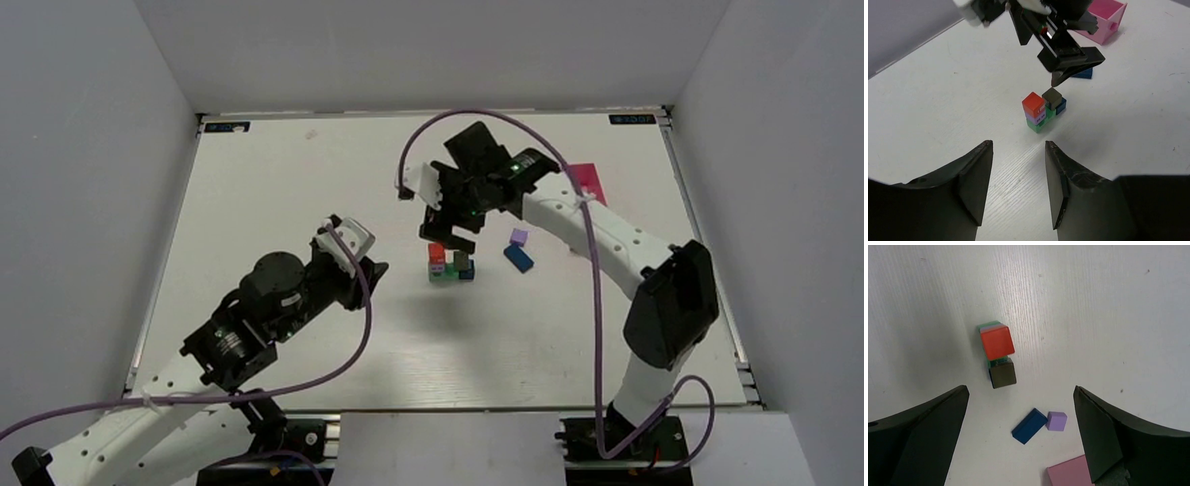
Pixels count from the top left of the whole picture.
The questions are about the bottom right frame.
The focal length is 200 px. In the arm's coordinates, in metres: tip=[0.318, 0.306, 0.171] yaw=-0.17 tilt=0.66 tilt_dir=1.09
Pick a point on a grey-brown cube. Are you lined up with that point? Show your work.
Grey-brown cube: pixel (1003, 373)
Where the gripper would land, going straight down: (1005, 360)
Gap right in the image ≈ -0.002 m
Gap up in the image ≈ -0.016 m
Image right, in the arm's axes = (cos(yaw), sin(yaw)) = (cos(-0.17), sin(-0.17)) = (0.986, -0.169)
Image up, in the arm's axes = (-sin(yaw), cos(yaw)) = (0.169, 0.986)
Move = gap right × image right + gap up × image up = -0.002 × (0.986, -0.169) + (-0.016) × (0.169, 0.986) = (-0.005, -0.015) m
Target = tip + move = (0.318, 0.306) + (-0.005, -0.015) = (0.313, 0.291) m
Distance to move = √((-0.005)² + (-0.015)²) = 0.016 m
Lined up (within 0.02 m)? 0.016 < 0.02, so yes
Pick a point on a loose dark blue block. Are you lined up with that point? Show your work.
Loose dark blue block: pixel (1029, 426)
Where the gripper would land, going straight down: (1005, 360)
Gap right in the image ≈ 0.043 m
Gap up in the image ≈ -0.125 m
Image right, in the arm's axes = (cos(yaw), sin(yaw)) = (cos(-0.17), sin(-0.17)) = (0.986, -0.169)
Image up, in the arm's axes = (-sin(yaw), cos(yaw)) = (0.169, 0.986)
Move = gap right × image right + gap up × image up = 0.043 × (0.986, -0.169) + (-0.125) × (0.169, 0.986) = (0.021, -0.131) m
Target = tip + move = (0.318, 0.306) + (0.021, -0.131) = (0.339, 0.175) m
Distance to move = √(0.021² + (-0.131)²) = 0.133 m
Lined up (within 0.02 m)? 0.133 ≥ 0.02, so no
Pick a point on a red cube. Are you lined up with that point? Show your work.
Red cube: pixel (996, 341)
Where the gripper would land, going straight down: (1005, 360)
Gap right in the image ≈ -0.011 m
Gap up in the image ≈ 0.029 m
Image right, in the arm's axes = (cos(yaw), sin(yaw)) = (cos(-0.17), sin(-0.17)) = (0.986, -0.169)
Image up, in the arm's axes = (-sin(yaw), cos(yaw)) = (0.169, 0.986)
Move = gap right × image right + gap up × image up = -0.011 × (0.986, -0.169) + 0.029 × (0.169, 0.986) = (-0.006, 0.030) m
Target = tip + move = (0.318, 0.306) + (-0.006, 0.030) = (0.312, 0.336) m
Distance to move = √((-0.006)² + 0.030²) = 0.031 m
Lined up (within 0.02 m)? 0.031 ≥ 0.02, so no
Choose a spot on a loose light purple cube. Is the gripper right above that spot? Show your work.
Loose light purple cube: pixel (1057, 421)
Where the gripper would land, going straight down: (1005, 360)
Gap right in the image ≈ 0.091 m
Gap up in the image ≈ -0.121 m
Image right, in the arm's axes = (cos(yaw), sin(yaw)) = (cos(-0.17), sin(-0.17)) = (0.986, -0.169)
Image up, in the arm's axes = (-sin(yaw), cos(yaw)) = (0.169, 0.986)
Move = gap right × image right + gap up × image up = 0.091 × (0.986, -0.169) + (-0.121) × (0.169, 0.986) = (0.069, -0.135) m
Target = tip + move = (0.318, 0.306) + (0.069, -0.135) = (0.387, 0.171) m
Distance to move = √(0.069² + (-0.135)²) = 0.152 m
Lined up (within 0.02 m)? 0.152 ≥ 0.02, so no
